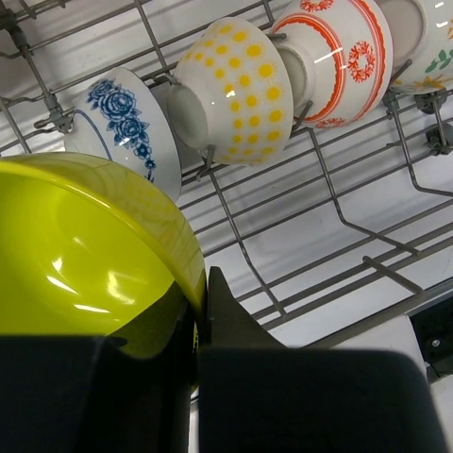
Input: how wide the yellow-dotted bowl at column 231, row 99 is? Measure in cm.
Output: Probably around 9.1cm.
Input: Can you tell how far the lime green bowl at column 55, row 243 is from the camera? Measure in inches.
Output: Around 6.6in.
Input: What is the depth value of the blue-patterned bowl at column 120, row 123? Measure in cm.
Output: Roughly 25.5cm.
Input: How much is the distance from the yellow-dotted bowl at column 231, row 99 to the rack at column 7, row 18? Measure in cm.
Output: It comes to 21.3cm.
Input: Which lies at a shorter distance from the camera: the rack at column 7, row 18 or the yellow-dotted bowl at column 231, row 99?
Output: Looks like the yellow-dotted bowl.
